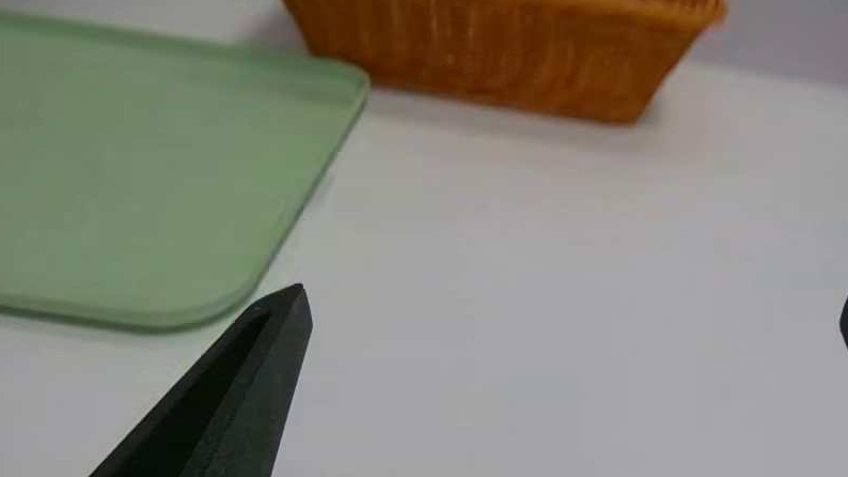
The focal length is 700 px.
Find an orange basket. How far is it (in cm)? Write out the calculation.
Pixel: (553, 30)
Edge pixels: (302, 34), (697, 34)
Span in pixels = 697 - 302 = 395 px
True span ≈ 24.5 cm
Depth = focal length * true span / span in pixels = 700 * 24.5 / 395 = 43.4 cm
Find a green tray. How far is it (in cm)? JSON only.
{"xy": [74, 164], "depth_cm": 33.4}
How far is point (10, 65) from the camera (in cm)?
40.2
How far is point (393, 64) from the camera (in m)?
0.449
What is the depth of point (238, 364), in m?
0.096
